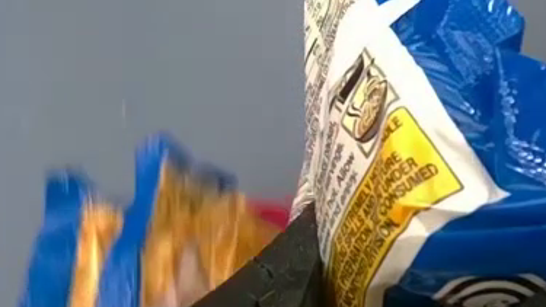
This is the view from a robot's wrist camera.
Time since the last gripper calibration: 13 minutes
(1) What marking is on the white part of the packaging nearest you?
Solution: Printed text and small pictures
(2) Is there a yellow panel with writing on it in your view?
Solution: Yes
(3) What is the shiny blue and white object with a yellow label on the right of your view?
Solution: It is a plastic food packet with printed preparation instructions.
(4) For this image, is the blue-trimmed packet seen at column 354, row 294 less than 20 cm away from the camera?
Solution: Yes
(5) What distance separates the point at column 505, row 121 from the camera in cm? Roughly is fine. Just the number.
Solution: 6
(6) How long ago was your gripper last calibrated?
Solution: 13 minutes ago
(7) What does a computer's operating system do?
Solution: It manages the computer's hardware and lets other programs run on it.
